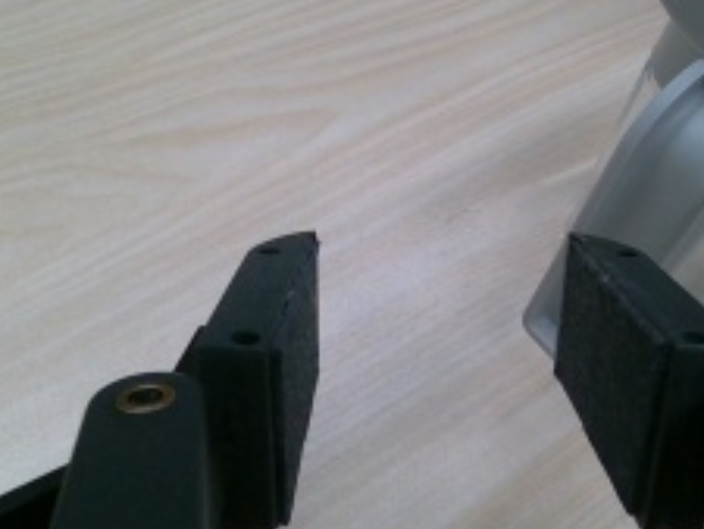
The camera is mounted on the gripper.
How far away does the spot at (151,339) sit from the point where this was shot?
180 millimetres
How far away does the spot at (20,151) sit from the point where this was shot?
217 millimetres
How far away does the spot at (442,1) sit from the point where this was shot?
285 millimetres
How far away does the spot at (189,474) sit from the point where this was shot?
64 millimetres
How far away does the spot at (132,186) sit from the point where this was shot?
212 millimetres
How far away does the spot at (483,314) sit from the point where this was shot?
192 millimetres
